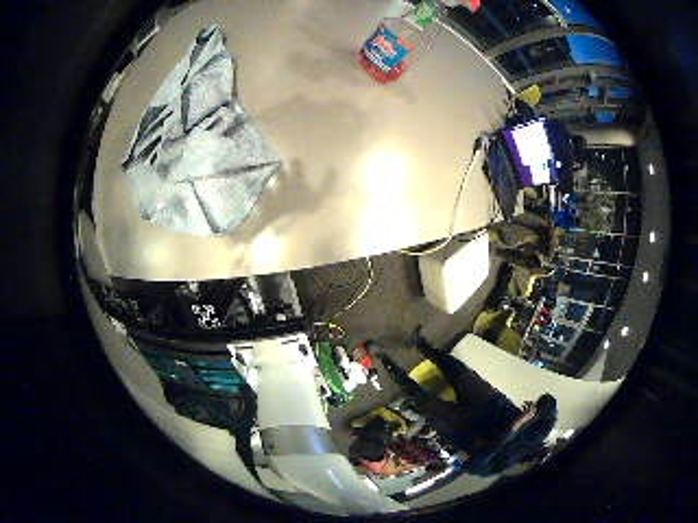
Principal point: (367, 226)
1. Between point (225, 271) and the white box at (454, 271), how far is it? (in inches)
Best guess: 45.4 inches.
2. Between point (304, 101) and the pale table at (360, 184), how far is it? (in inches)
Best guess: 7.2 inches.
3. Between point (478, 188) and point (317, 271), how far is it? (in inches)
Best guess: 36.3 inches.
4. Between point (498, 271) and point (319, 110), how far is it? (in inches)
Best guess: 117.7 inches.
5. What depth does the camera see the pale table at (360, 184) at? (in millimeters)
That's 294 millimeters.
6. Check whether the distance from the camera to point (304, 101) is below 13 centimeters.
No
